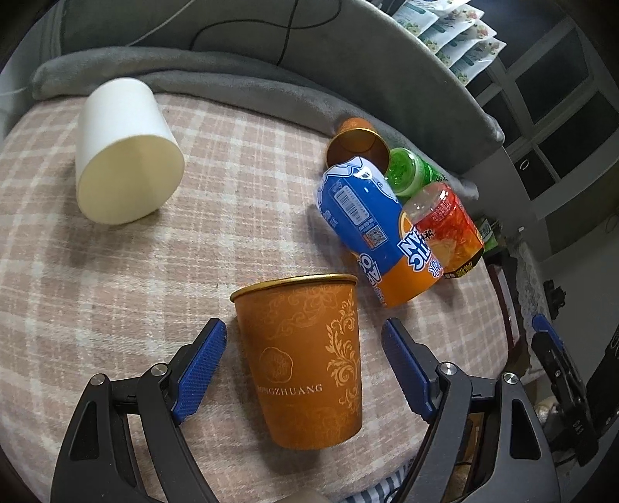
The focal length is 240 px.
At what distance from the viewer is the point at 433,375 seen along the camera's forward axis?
70 millimetres

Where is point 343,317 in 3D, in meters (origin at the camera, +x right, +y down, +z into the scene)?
(0.017, 0.027, 0.105)

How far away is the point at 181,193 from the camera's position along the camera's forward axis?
16.3cm

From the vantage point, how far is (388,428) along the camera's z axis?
0.515ft

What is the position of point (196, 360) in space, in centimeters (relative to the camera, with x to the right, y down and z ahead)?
(-4.4, 4.1, 8.2)

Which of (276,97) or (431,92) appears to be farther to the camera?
(431,92)

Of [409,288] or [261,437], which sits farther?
[409,288]

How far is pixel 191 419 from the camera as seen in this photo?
0.336 feet

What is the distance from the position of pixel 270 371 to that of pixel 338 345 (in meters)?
0.033

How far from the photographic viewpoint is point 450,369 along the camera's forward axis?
2.76 inches

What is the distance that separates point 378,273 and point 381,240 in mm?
27

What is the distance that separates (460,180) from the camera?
43.9 cm

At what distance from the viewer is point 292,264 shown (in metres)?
0.186

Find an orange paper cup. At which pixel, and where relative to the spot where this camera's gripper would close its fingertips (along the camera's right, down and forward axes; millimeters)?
[306,360], offset (1, 8, -37)

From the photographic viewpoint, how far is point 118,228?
12.6 centimetres

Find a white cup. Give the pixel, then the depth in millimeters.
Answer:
(124,155), 87 millimeters

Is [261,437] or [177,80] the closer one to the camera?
[261,437]

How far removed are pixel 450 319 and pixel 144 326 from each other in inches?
12.68

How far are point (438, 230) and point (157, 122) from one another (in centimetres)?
26.0
